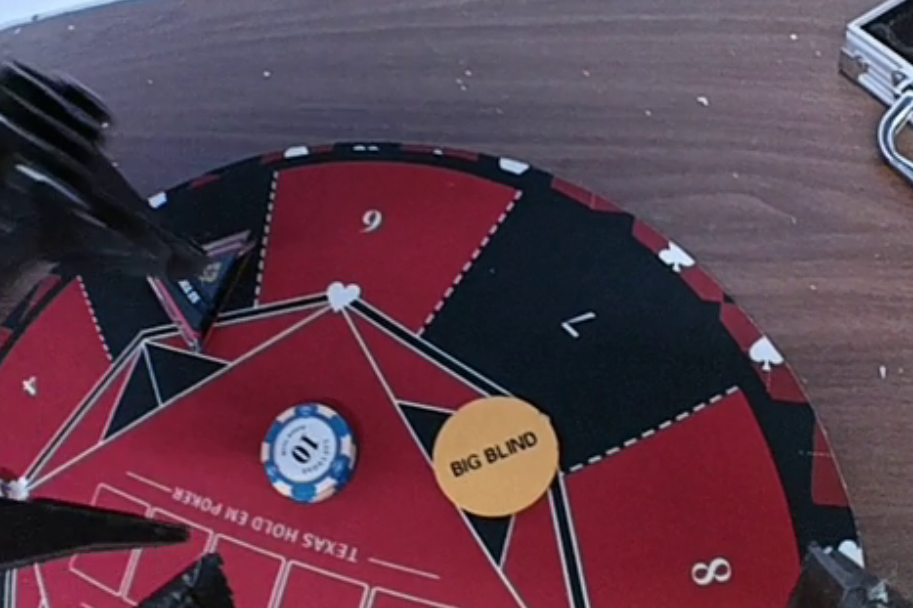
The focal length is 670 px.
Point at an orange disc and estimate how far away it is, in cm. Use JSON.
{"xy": [495, 456], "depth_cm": 24.6}
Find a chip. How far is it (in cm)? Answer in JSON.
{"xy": [307, 452], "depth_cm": 25.1}
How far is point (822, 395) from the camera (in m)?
0.245
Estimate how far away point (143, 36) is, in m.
0.487
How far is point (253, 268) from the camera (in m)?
0.321
